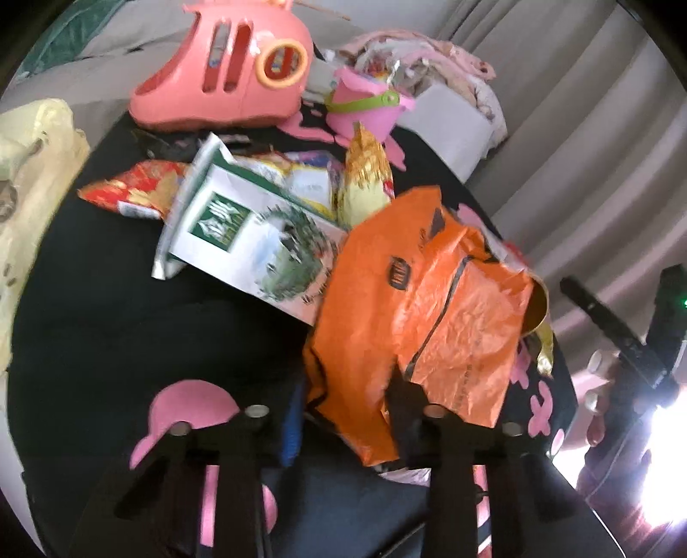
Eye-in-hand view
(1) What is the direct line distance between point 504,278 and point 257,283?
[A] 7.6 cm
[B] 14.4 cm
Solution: [B]
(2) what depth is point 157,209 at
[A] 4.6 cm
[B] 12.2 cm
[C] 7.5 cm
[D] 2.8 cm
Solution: [B]
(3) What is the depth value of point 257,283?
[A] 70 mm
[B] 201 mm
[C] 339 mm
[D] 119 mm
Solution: [D]
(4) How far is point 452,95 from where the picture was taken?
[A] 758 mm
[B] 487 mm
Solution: [B]
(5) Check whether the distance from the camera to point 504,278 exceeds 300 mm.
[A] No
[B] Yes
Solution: [A]
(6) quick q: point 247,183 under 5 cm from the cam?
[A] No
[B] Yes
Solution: [A]
